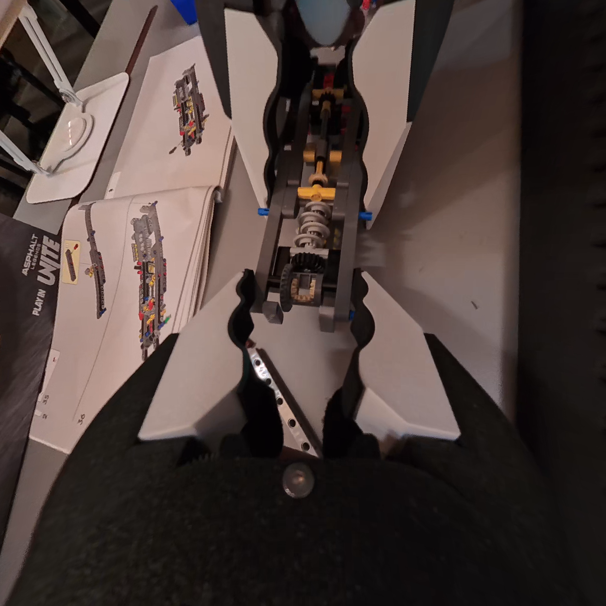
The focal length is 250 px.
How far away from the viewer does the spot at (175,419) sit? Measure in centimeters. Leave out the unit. 6.4
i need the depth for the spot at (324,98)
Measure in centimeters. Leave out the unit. 17.8
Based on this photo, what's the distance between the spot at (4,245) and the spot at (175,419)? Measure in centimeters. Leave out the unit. 35.6
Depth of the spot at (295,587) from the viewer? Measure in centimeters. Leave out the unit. 3.8
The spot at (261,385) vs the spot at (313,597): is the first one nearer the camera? No
